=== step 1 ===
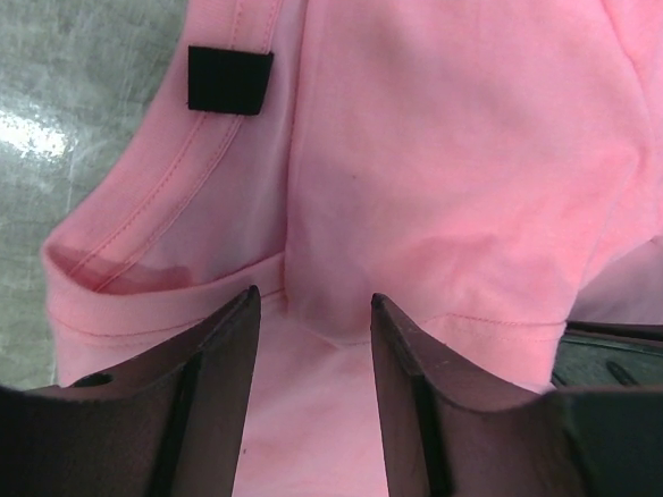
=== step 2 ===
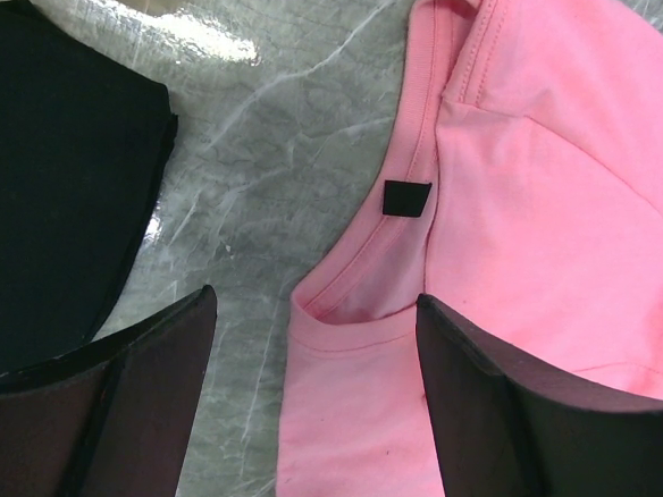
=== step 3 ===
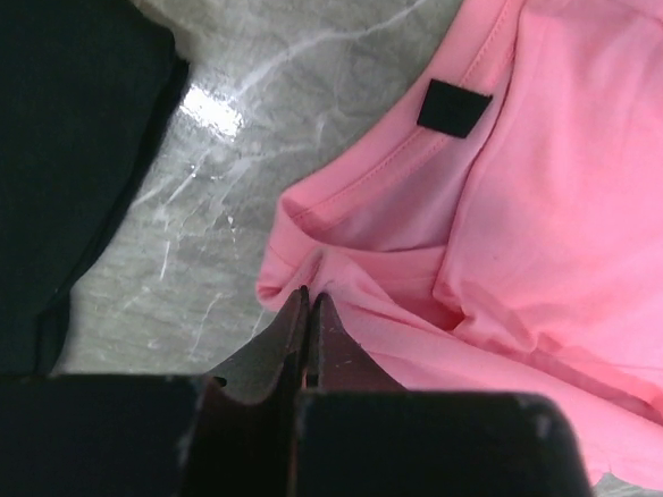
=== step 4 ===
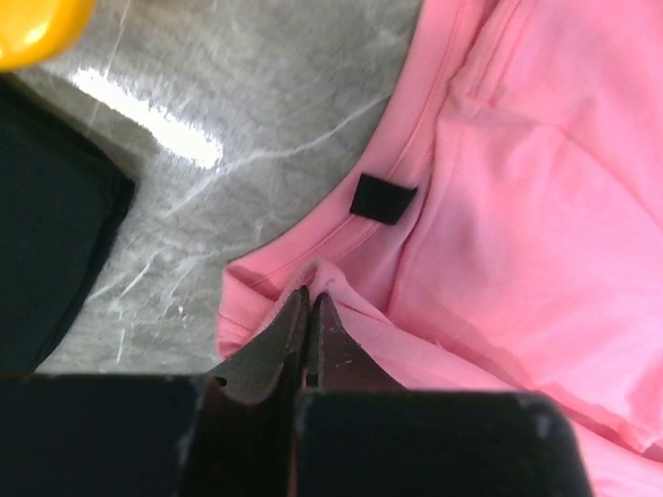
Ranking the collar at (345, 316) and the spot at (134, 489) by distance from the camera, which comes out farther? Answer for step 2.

The collar at (345, 316).

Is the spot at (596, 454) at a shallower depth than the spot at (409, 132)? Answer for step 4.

No.

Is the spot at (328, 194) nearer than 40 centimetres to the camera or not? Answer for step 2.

Yes.

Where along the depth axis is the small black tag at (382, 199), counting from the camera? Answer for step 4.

16.9 centimetres.

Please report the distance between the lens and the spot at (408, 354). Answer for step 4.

19.2 centimetres.

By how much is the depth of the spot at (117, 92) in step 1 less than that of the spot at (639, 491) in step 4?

14.6 centimetres.

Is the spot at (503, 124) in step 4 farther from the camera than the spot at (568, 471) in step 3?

Yes.

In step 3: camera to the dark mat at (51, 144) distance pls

13.5 centimetres.

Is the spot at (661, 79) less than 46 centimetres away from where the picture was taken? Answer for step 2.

Yes.

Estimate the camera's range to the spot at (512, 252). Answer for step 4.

18.7 centimetres.

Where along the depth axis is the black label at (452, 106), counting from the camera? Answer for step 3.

15.4 centimetres.

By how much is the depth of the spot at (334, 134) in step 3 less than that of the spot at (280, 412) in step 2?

7.4 centimetres.

